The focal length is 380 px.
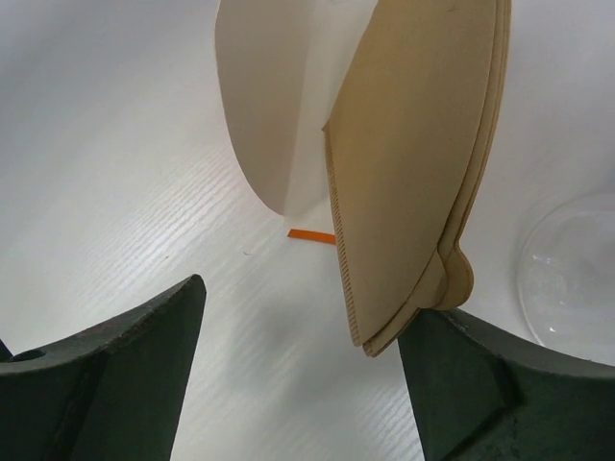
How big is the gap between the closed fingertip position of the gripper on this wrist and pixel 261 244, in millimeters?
51

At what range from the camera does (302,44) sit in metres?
0.21

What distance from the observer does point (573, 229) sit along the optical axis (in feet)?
0.60

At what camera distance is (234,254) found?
0.638 ft

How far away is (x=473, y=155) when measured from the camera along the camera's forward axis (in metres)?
0.08

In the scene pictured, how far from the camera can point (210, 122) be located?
0.677 feet

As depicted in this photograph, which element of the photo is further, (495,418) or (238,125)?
(238,125)

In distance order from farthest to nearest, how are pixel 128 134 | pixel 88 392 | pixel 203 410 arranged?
1. pixel 128 134
2. pixel 203 410
3. pixel 88 392

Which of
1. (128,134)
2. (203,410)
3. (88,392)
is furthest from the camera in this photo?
(128,134)

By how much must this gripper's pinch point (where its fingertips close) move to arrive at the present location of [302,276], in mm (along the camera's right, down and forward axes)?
(1, 1, 41)

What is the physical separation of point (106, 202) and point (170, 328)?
0.12 metres

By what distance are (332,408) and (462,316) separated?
0.337 ft

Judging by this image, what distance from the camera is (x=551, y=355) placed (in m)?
0.08

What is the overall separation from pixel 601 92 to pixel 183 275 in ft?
0.77

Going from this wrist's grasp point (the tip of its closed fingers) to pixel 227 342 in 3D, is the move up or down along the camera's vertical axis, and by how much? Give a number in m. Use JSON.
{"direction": "down", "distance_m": 0.034}

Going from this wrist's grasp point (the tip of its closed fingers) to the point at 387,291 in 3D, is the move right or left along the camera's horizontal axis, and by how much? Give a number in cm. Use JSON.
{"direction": "right", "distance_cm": 2.8}

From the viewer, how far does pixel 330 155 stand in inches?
7.35

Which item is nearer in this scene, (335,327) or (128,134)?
(335,327)

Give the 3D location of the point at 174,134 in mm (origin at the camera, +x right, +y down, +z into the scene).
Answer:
(-73, -55, 207)

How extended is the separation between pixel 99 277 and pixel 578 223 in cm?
24.7

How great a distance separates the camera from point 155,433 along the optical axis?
100 millimetres

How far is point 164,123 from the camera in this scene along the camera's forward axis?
8.20 inches

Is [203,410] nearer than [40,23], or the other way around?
[203,410]

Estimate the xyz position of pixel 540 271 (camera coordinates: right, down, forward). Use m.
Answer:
(0.114, 0.018, 0.182)

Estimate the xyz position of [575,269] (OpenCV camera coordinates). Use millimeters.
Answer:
(130, 17, 181)

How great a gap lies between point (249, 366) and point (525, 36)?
225 mm

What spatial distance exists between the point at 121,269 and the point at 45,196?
2.47 inches
